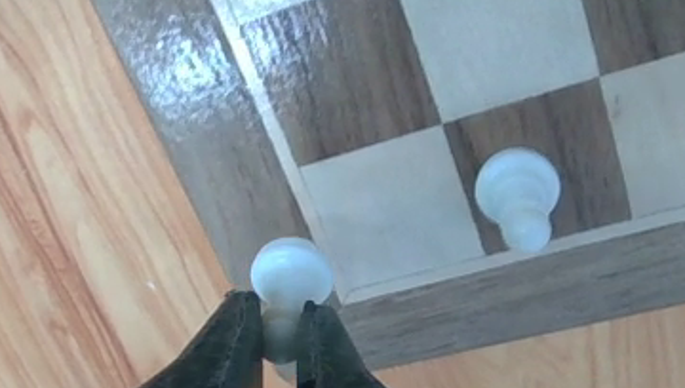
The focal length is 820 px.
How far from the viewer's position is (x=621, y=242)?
166mm

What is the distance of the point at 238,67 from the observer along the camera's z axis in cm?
15.7

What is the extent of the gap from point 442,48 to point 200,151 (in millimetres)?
53

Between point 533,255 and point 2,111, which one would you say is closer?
point 533,255

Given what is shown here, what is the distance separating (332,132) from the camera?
161mm

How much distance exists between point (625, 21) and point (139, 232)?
0.124m

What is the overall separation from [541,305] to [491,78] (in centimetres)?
5.2

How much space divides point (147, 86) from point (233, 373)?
3.02 inches

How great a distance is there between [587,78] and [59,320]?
15.1cm

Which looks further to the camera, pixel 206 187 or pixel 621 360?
pixel 621 360

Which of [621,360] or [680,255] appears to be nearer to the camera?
[680,255]

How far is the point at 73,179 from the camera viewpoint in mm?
200

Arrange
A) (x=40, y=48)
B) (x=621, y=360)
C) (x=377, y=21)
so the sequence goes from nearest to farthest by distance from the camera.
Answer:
(x=377, y=21) → (x=40, y=48) → (x=621, y=360)

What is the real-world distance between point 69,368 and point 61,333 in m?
0.012

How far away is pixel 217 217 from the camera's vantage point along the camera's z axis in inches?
6.81

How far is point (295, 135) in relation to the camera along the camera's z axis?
163mm

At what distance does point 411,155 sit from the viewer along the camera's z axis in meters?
0.162

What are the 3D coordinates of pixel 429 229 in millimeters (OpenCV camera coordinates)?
(18, 7, 169)

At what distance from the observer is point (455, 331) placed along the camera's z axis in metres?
0.180

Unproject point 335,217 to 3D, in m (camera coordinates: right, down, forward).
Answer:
(-0.002, 0.005, 0.170)

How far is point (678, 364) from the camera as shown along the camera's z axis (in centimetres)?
20.9

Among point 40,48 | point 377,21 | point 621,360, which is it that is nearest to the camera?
point 377,21

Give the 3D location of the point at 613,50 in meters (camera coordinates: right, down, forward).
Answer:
(0.048, -0.026, 0.149)
